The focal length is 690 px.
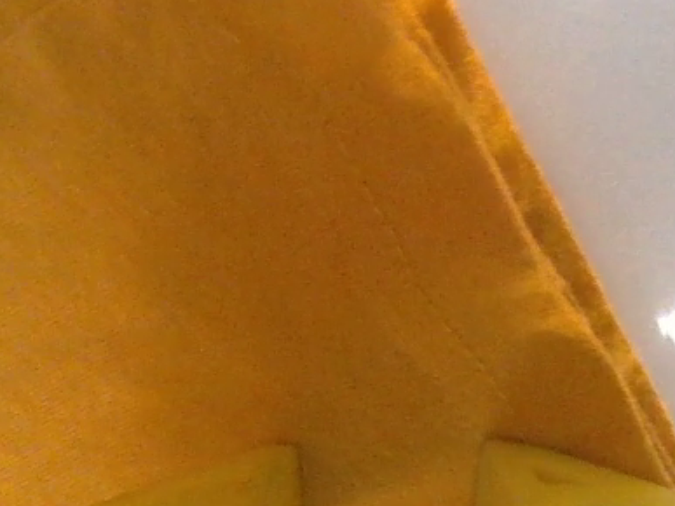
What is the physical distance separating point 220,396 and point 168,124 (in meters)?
0.036

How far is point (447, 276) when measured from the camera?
83mm

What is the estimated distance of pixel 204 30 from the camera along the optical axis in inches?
3.06

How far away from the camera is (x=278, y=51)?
78 mm

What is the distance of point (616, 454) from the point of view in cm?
8.4

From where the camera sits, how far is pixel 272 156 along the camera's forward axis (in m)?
0.081

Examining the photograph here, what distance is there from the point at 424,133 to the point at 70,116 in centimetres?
4.2

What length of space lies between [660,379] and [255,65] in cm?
6.4

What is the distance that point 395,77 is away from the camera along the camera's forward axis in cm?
7.7

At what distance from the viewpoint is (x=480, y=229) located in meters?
0.081

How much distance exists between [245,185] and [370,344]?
0.99 inches

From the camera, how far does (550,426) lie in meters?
0.086

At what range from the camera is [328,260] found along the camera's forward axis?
84mm

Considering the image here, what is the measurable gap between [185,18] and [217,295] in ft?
0.110

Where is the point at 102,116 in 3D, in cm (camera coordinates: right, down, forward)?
(-2.8, -1.6, 8.2)

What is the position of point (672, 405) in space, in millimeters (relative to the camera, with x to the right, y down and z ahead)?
(44, 20, 88)

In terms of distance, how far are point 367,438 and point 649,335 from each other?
1.51 inches

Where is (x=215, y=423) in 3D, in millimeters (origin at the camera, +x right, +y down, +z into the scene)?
(-16, 23, 94)
